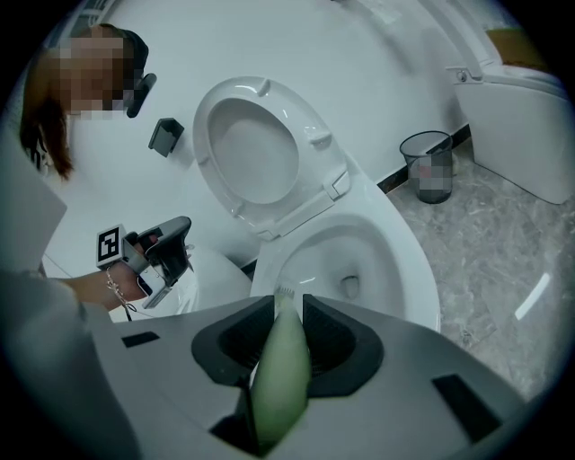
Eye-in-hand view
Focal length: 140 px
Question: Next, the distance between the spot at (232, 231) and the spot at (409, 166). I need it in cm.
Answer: 107.9

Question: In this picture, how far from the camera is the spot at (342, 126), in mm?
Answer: 505

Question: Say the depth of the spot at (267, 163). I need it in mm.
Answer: 360

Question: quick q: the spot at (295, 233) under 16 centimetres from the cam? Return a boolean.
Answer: False

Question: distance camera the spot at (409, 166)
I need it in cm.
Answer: 46.7

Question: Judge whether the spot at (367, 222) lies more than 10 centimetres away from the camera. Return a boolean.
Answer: True

